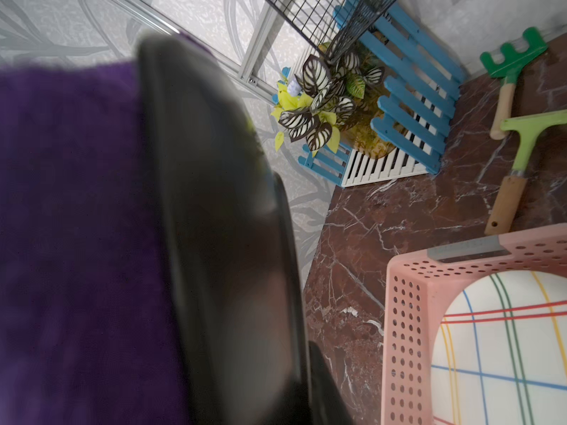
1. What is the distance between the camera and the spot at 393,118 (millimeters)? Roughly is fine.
around 414 mm
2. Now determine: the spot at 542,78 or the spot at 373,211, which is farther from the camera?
the spot at 373,211
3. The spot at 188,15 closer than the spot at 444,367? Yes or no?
no
